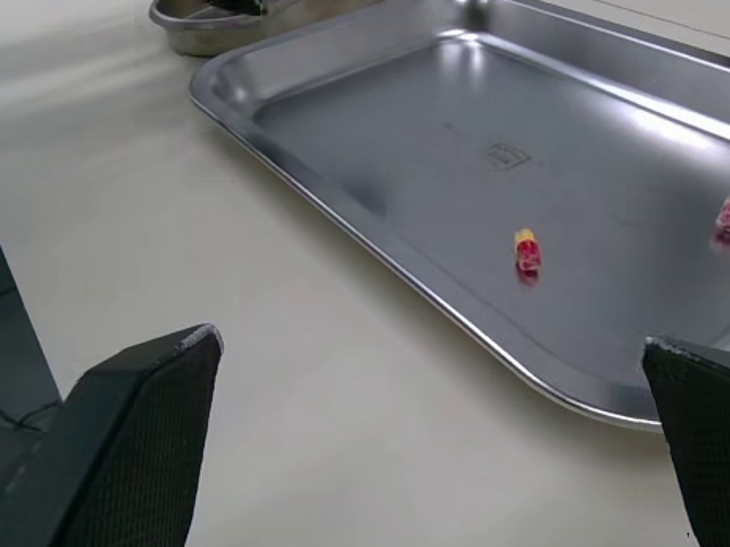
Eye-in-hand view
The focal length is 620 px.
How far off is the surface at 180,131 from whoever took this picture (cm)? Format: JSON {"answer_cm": 34.0}
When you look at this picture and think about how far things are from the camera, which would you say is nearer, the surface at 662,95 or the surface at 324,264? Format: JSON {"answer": "surface at 324,264"}
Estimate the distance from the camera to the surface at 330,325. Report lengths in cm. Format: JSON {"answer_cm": 21.4}
